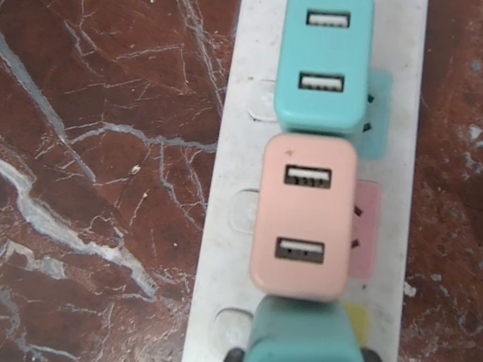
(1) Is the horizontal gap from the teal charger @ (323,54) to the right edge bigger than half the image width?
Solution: No
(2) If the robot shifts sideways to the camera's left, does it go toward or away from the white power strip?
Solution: Away from
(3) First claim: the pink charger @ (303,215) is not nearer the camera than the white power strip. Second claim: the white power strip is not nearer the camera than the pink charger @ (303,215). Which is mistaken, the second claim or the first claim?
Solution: The first claim
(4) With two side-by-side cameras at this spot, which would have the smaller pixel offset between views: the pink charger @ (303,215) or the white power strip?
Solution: The white power strip
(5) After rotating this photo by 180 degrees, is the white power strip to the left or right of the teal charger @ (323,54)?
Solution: Left
